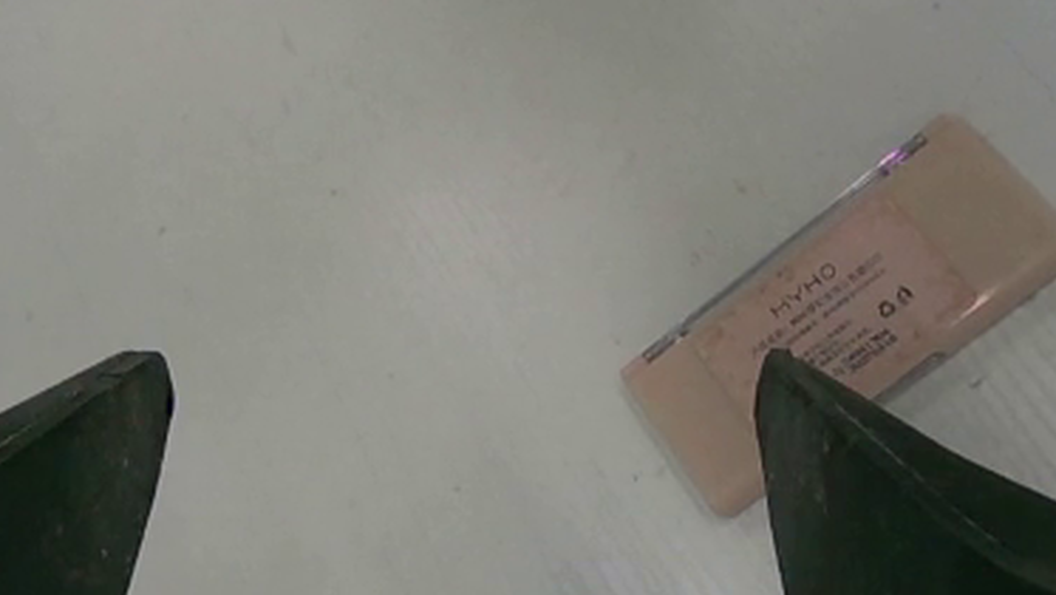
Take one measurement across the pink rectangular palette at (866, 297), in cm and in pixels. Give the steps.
Actual size ≈ 10.8 cm
Opposite edges: (666, 452), (1022, 178)
Size in pixels = √((1022 - 666)² + (452 - 178)²) = 449 px
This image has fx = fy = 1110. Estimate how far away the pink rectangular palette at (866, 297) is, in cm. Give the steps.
Depth = focal length · actual size / size in pixels = 1110 · 10.8 / 449 = 26.7 cm
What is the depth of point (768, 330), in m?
0.275
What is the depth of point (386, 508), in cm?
32.3
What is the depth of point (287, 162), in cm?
37.1
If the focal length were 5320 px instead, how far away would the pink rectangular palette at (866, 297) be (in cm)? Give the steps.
Depth = focal length · actual size / size in pixels = 5320 · 10.8 / 449 = 128.0 cm
